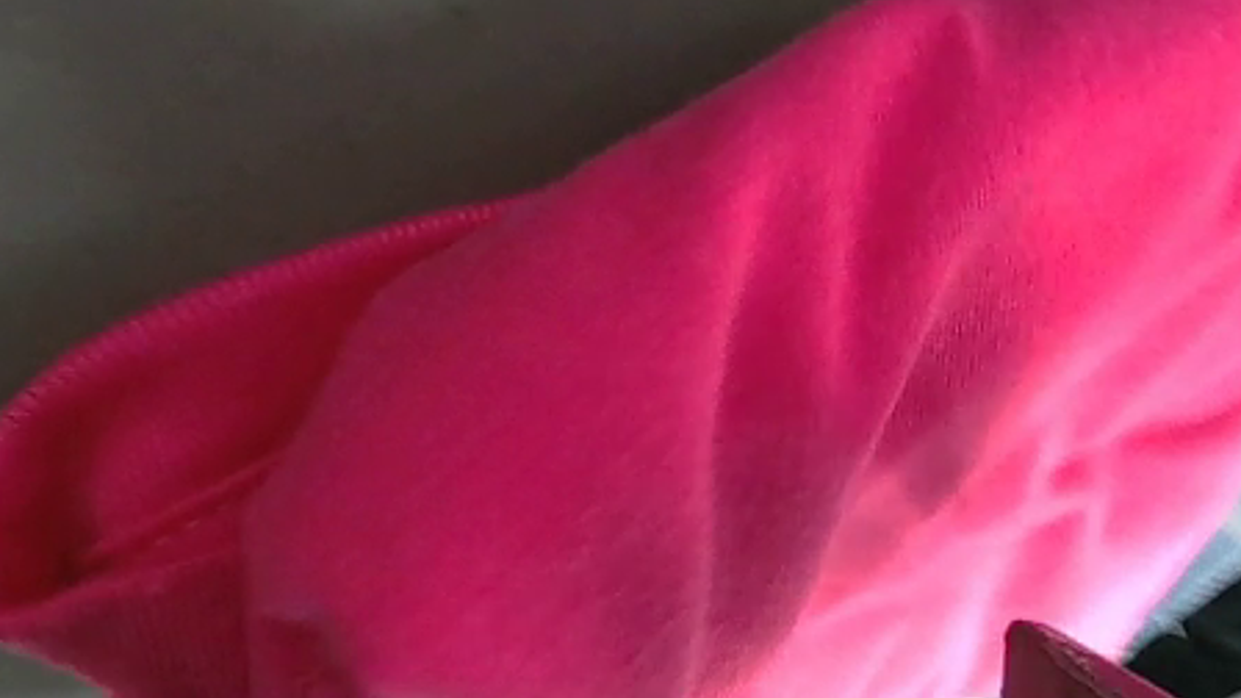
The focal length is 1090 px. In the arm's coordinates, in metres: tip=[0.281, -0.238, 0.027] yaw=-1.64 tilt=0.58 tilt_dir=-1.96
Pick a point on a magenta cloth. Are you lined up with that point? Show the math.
Magenta cloth: at (577, 530)
Spot straight below the gripper: (699, 650)
Gap right in the image ~ -0.017 m
Gap up in the image ~ 0.069 m
Image right, in the arm's axes = (cos(yaw), sin(yaw)) = (cos(-1.64), sin(-1.64)) = (-0.069, -0.998)
Image up, in the arm's axes = (-sin(yaw), cos(yaw)) = (0.998, -0.069)
Move = gap right * image right + gap up * image up = -0.017 * (-0.069, -0.998) + 0.069 * (0.998, -0.069) = (0.070, 0.012) m
Target = tip + move = (0.281, -0.238) + (0.070, 0.012) = (0.351, -0.226) m
Distance to move = sqrt(0.070**2 + 0.012**2) = 0.071 m
Lined up (within 0.02 m)? 0.071 >= 0.02, so no
